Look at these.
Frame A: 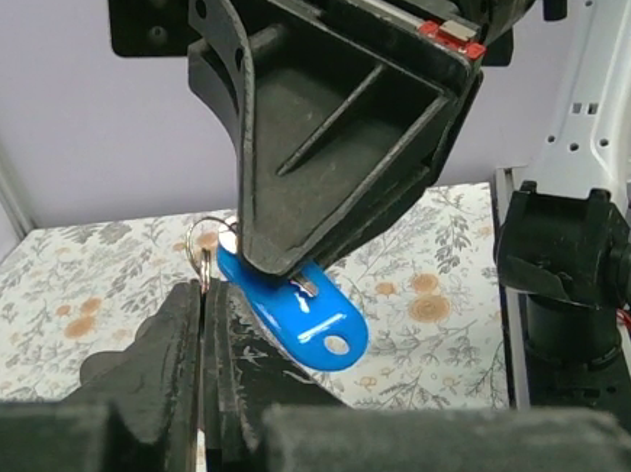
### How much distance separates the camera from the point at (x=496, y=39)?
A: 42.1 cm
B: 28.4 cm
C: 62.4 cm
B: 28.4 cm

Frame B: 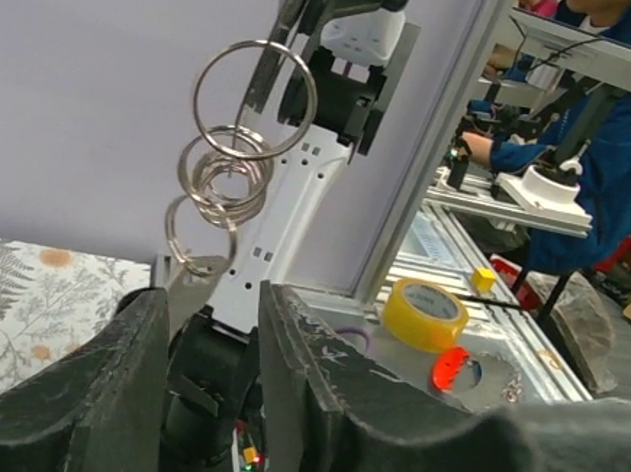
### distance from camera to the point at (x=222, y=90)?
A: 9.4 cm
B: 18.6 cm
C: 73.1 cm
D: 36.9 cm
C: 73.1 cm

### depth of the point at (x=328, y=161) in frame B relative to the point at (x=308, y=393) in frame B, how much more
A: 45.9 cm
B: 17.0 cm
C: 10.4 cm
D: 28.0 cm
A: 45.9 cm

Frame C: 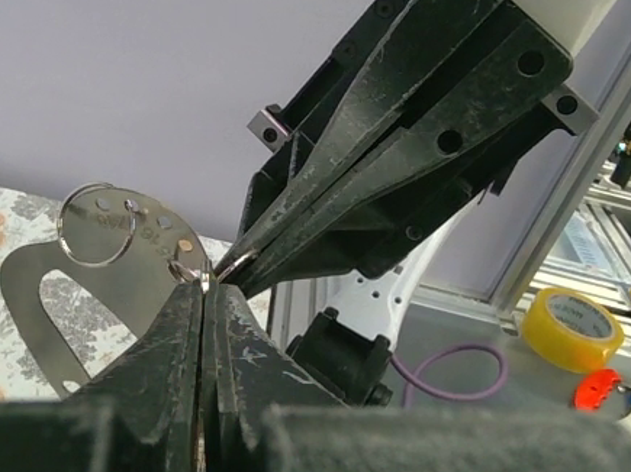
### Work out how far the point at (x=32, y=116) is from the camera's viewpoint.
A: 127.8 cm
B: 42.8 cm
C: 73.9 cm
C: 73.9 cm

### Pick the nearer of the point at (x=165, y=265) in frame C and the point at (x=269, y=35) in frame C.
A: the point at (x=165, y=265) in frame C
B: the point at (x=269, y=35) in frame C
A: the point at (x=165, y=265) in frame C

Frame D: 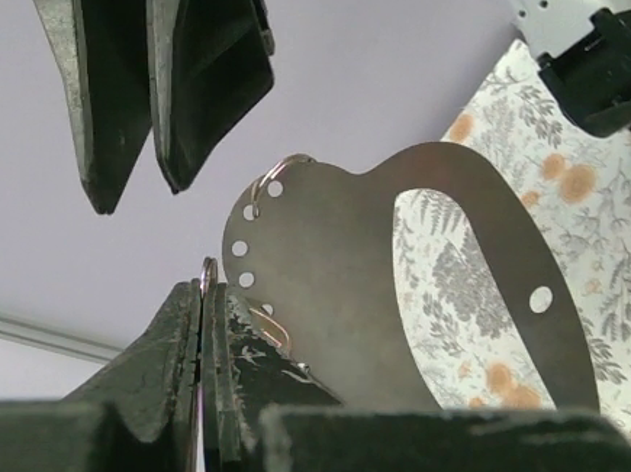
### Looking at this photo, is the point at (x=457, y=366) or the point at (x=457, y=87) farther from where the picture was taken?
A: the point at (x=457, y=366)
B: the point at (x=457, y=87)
B: the point at (x=457, y=87)

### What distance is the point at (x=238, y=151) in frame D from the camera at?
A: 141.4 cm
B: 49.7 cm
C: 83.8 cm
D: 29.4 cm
C: 83.8 cm

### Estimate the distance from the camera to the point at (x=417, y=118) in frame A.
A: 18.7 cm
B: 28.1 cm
A: 18.7 cm

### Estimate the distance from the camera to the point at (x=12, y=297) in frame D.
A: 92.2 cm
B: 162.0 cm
A: 92.2 cm

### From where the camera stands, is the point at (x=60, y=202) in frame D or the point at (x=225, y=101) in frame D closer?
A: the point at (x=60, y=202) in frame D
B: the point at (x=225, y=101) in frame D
B: the point at (x=225, y=101) in frame D

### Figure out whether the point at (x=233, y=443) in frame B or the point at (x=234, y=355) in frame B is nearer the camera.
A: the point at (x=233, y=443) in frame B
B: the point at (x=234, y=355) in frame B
B: the point at (x=234, y=355) in frame B

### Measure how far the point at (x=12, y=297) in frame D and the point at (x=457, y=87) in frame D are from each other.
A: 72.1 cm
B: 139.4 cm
A: 72.1 cm

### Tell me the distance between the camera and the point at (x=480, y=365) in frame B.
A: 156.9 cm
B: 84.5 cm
B: 84.5 cm

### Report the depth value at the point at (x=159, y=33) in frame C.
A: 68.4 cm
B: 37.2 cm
A: 68.4 cm

